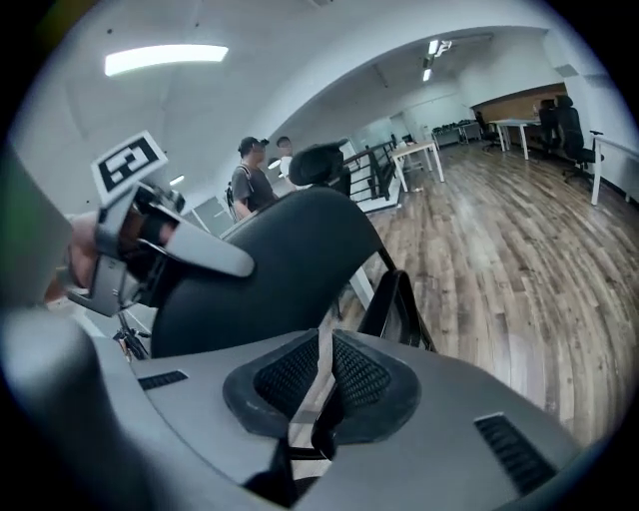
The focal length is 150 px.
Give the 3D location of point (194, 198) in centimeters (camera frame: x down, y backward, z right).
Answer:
(-173.3, -358.3, -392.0)

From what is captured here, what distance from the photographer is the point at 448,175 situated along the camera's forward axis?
2250 mm

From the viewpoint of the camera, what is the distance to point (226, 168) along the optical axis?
3502 millimetres

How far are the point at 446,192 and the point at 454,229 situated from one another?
3.540 ft

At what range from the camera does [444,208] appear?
155.8 cm

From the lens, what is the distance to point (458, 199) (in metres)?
1.534

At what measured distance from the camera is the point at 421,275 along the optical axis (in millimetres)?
1061

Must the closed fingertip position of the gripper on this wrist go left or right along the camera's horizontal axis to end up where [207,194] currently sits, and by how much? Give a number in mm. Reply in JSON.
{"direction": "left", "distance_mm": 3684}

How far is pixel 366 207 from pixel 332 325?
2257 millimetres

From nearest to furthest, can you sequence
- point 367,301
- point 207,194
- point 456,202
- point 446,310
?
1. point 367,301
2. point 446,310
3. point 456,202
4. point 207,194

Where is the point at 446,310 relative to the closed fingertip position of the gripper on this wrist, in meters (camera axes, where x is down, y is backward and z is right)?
(0.297, -0.649, 0.779)

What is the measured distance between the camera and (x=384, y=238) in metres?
1.737

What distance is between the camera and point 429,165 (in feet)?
9.368

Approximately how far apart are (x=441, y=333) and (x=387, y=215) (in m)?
1.872

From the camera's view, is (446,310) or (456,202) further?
(456,202)

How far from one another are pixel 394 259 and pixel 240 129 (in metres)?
3.983

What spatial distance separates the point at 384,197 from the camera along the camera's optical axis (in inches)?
101.51

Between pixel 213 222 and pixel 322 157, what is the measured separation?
505.3 centimetres

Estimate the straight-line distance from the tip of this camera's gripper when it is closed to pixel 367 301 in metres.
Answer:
0.553

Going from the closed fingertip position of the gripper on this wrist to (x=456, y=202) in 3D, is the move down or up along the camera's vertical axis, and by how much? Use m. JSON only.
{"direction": "up", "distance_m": 0.740}

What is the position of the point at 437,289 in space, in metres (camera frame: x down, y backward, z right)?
(0.245, -0.896, 0.804)

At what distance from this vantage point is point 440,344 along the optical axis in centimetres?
63.2

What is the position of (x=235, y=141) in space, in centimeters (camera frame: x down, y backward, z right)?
(-272.0, -277.8, -210.3)

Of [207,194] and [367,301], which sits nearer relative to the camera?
[367,301]

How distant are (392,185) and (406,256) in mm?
2361

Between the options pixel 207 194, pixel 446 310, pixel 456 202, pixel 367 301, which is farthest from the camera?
pixel 207 194
